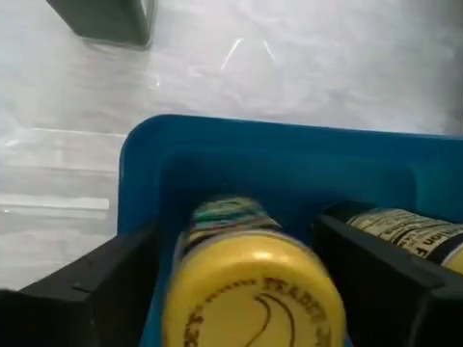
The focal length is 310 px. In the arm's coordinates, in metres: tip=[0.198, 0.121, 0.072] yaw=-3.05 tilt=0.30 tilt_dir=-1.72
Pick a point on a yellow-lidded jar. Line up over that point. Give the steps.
Yellow-lidded jar: pixel (252, 289)
Where the gripper would land: (241, 228)
Offset right in the image ≈ -0.005 m, ignoring height (the point only appears right of the landing spot because of the viewpoint)
Offset up in the image ≈ -0.004 m
Image right, in the arm's axes = (cos(yaw), sin(yaw)) = (cos(-3.05), sin(-3.05)) = (-0.996, -0.091)
Image up, in the arm's axes = (-sin(yaw), cos(yaw)) = (0.091, -0.996)
Move = offset right × image right + offset up × image up = -0.005 × (-0.996, -0.091) + (-0.004) × (0.091, -0.996) = (0.005, 0.004) m
Target = tip + move = (0.198, 0.121) + (0.005, 0.004) = (0.203, 0.125) m
Distance to move = √(0.005² + 0.004²) = 0.006 m
Lined up already (within 0.02 m)? 0.006 < 0.02, so yes
